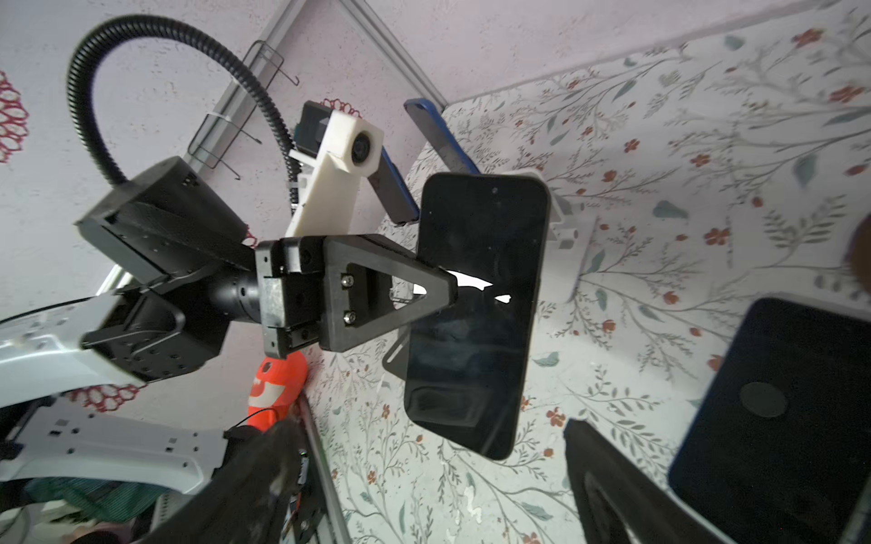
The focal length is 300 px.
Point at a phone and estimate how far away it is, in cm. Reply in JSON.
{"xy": [485, 214], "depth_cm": 16.1}
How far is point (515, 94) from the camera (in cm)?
57.0
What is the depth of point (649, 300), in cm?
26.9
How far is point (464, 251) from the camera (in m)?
0.168
